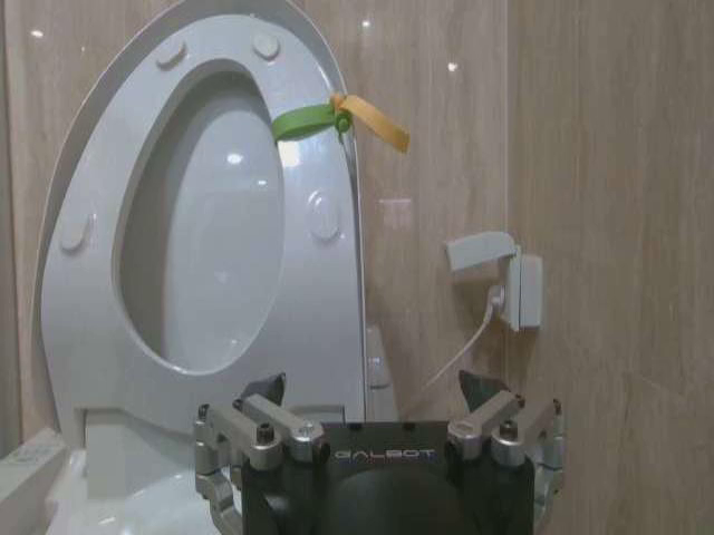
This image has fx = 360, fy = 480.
**Question:** Tell me how far into the scene the point at <568, 99> sits, measured from the camera.
1) 0.26 m 2) 0.53 m 3) 1.09 m 4) 0.13 m
**Answer:** 2

**Question:** Is the point at <451, 404> further away from the camera than the point at <228, 369>?
1) No 2) Yes
**Answer:** 2

**Question:** Would you say the point at <165, 98> lies more than 1 m from where the camera is?
1) No 2) Yes
**Answer:** 1

**Question:** Looking at this photo, what's the depth of the point at <473, 174>?
1) 1.15 m 2) 0.52 m 3) 0.77 m 4) 0.34 m
**Answer:** 3

**Question:** distance camera the point at <309, 122>
1) 0.44 m 2) 0.23 m
**Answer:** 1

